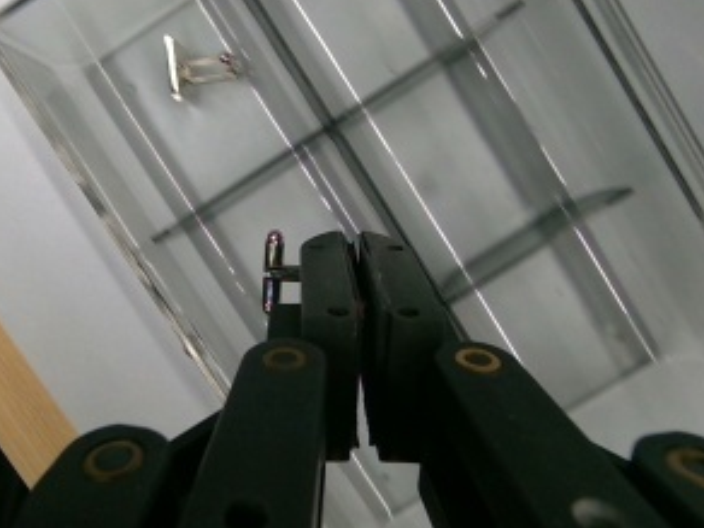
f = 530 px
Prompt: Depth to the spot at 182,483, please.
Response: approx. 59 mm

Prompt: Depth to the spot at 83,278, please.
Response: approx. 165 mm

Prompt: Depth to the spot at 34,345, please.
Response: approx. 166 mm

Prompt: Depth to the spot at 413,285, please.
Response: approx. 86 mm

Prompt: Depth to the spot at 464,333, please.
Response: approx. 175 mm

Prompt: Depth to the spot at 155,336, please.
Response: approx. 169 mm

